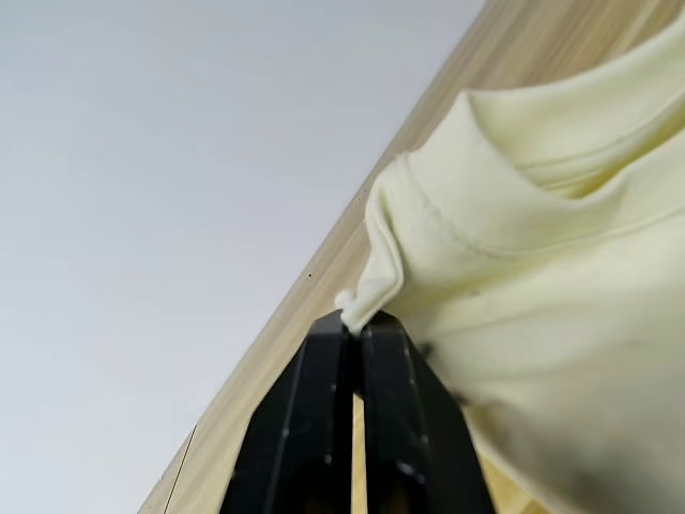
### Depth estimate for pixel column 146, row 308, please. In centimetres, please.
54.3 cm.

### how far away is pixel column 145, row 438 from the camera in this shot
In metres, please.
About 0.614 m.

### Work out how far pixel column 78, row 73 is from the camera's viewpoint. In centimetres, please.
Close to 43.3 cm.

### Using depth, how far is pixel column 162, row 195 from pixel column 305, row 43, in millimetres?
approx 305 mm

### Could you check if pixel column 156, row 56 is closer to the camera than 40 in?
yes

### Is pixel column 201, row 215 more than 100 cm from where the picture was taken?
no

